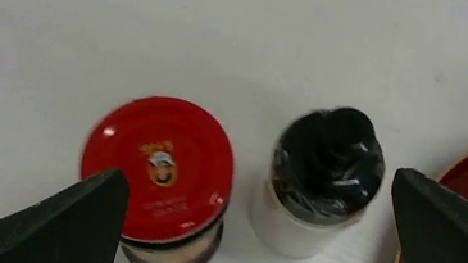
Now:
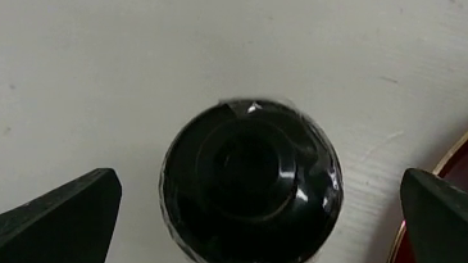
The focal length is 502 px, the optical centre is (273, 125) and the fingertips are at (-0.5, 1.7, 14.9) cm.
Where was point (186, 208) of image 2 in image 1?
[306, 166]
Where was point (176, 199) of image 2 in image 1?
[300, 160]
